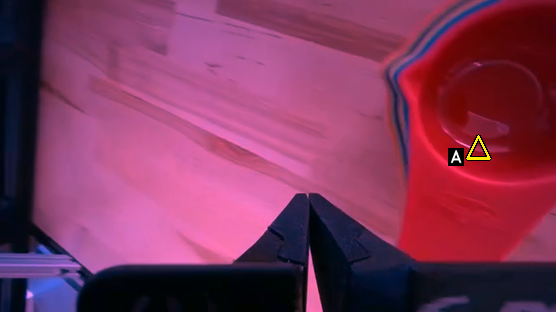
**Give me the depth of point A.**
0.122 m.

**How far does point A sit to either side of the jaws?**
0.074 m to the right.

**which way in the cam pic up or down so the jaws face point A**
Up.

